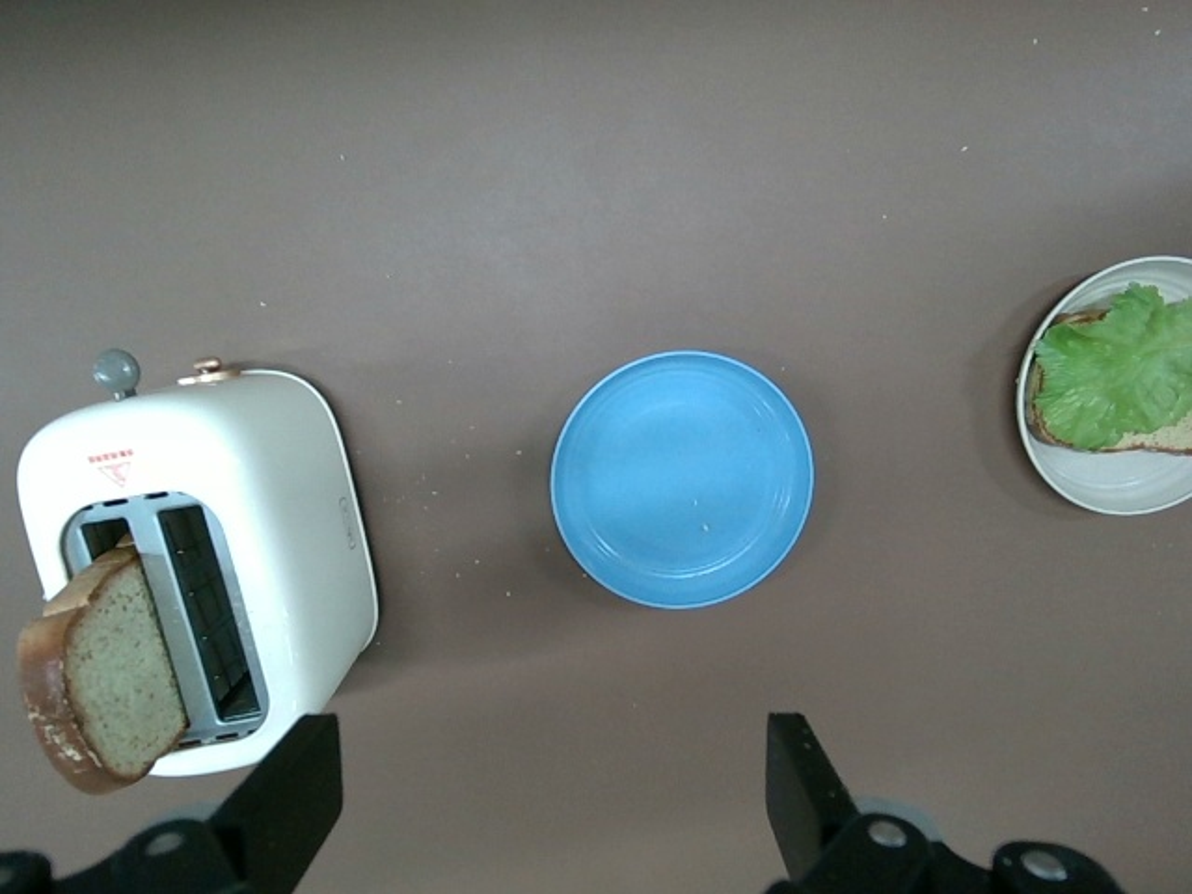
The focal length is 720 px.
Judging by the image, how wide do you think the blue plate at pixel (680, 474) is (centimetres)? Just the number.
19.9

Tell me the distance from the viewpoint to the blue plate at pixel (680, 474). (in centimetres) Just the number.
55.7

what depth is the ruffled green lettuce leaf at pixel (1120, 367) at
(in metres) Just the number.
0.530

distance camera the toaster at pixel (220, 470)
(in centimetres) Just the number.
38.7

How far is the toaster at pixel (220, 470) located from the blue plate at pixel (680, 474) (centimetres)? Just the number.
31.6

